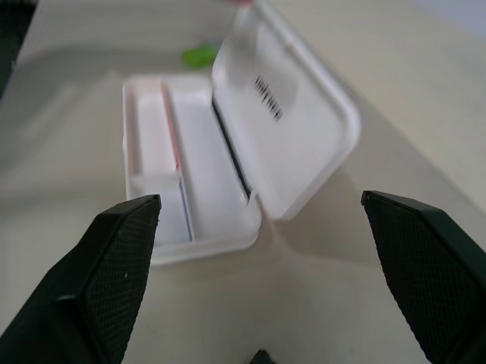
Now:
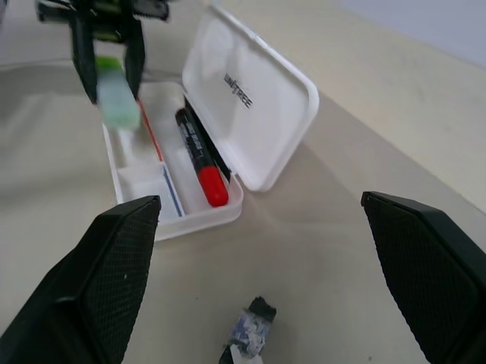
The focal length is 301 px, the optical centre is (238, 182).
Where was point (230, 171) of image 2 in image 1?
[251, 189]
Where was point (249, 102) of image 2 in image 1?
[280, 113]
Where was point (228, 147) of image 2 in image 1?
[252, 162]
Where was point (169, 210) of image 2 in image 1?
[180, 229]
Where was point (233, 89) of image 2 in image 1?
[265, 94]
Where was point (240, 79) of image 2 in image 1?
[272, 84]
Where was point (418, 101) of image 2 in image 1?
[479, 114]
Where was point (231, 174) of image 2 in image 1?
[252, 194]
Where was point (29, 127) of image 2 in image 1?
[50, 119]
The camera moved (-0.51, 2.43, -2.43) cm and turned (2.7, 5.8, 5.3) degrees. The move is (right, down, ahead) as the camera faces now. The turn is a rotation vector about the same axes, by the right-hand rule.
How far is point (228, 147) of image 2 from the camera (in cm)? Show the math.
In image 1: (252, 162)
Lens distortion: small
Corrected for the turn = (252, 162) rotated by (-2.7, -5.8, -5.3) degrees = (220, 176)
Shift in y = 176 - 147 = 29 px
Pixels from centre = 176 - 182 = -6 px
Depth = (focal length × move down - pixels from centre × move ahead) / shift = (301 × 2.43 - (-6) × (-2.43)) / 29 = (731.43 - 14.58) / 29 = 716.85 / 29 = 24.7 cm
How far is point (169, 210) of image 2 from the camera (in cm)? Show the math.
In image 1: (180, 229)
Lens distortion: small
Corrected for the turn = (180, 229) rotated by (-2.7, -5.8, -5.3) degrees = (152, 252)
Shift in y = 252 - 210 = 42 px
Pixels from centre = 252 - 182 = 70 px
Depth = (focal length × move down - pixels from centre × move ahead) / shift = (301 × 2.43 - 70 × (-2.43)) / 42 = (731.43 - (-170.1)) / 42 = 901.53 / 42 = 21.5 cm
